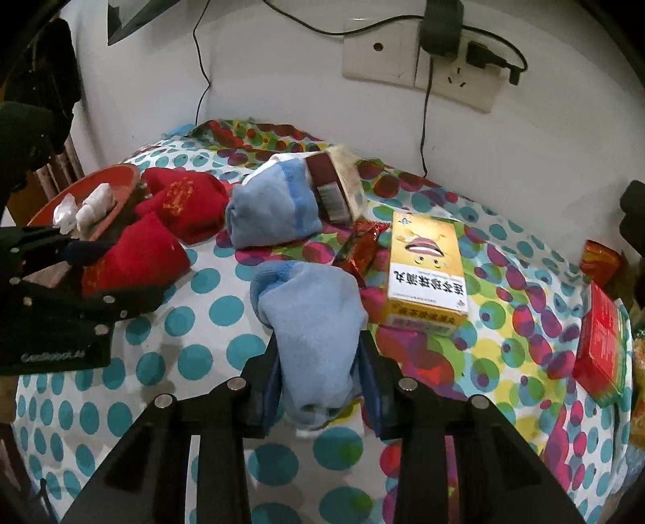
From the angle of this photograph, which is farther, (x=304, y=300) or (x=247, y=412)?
(x=304, y=300)

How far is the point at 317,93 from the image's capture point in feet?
0.818

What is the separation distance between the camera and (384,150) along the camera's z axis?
0.264m

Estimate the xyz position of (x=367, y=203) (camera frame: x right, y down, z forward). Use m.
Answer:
(0.043, -0.067, 0.226)

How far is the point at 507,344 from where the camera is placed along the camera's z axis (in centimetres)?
13.5

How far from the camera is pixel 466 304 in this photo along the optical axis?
0.410ft

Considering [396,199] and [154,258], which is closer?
[154,258]

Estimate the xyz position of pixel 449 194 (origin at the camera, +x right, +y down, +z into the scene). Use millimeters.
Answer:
(144, -90, 245)

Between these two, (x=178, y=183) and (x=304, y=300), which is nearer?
(x=304, y=300)

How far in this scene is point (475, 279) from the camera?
6.82 inches

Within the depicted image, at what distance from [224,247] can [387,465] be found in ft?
0.626

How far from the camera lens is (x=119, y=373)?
11.6cm

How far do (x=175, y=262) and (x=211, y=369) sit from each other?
8.0 centimetres

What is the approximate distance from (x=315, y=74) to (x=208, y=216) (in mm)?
219

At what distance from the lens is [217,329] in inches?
5.69

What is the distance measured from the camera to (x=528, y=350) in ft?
0.428

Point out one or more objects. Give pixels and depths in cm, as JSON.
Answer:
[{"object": "light-blue sock", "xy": [310, 318], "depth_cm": 9.9}, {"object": "counter", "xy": [193, 334], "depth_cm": 14.1}]

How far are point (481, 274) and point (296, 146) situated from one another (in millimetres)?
280
